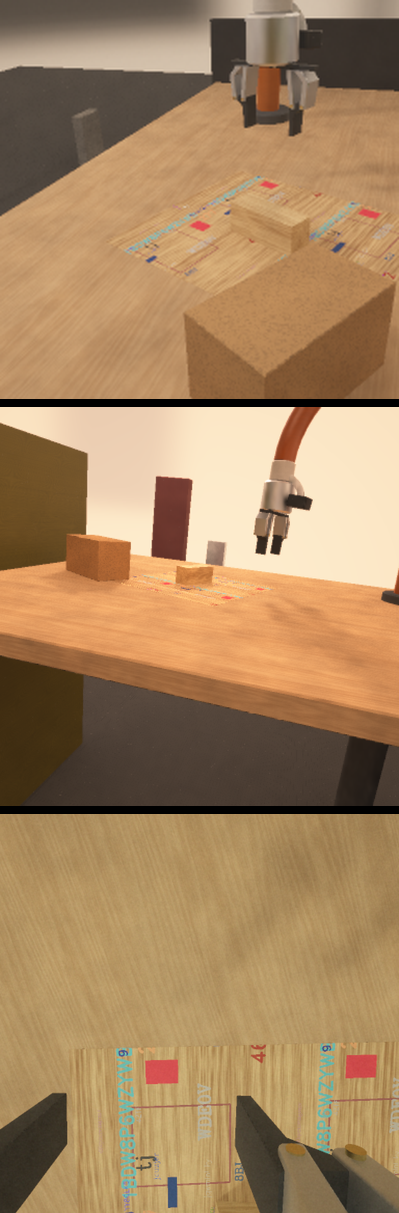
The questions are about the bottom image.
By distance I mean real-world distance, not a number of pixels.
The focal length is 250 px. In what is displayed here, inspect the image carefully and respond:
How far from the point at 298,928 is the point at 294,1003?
0.053m

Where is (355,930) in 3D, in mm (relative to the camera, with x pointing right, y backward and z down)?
(111, -188, -59)

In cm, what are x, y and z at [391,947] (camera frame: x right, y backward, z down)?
(13.8, -19.3, -4.8)

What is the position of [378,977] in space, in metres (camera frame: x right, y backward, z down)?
(0.130, -0.194, -0.026)

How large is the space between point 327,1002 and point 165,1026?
0.392 feet

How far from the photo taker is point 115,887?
0.166 meters

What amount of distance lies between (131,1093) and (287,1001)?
0.432 ft

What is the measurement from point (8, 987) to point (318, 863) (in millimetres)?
230

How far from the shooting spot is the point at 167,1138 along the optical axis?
18.7cm

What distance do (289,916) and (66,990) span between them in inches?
6.47

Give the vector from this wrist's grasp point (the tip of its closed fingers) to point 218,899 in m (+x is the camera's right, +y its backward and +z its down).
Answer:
(0.033, -0.073, -0.122)

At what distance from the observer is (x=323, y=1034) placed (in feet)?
0.635

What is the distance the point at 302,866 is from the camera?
0.589ft

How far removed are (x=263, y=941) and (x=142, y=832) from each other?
0.109 metres

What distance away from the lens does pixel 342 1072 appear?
0.198m

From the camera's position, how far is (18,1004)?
0.166 m

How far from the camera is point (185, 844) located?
169mm

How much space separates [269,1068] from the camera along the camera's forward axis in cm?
19.1

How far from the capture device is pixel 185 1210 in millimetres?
195
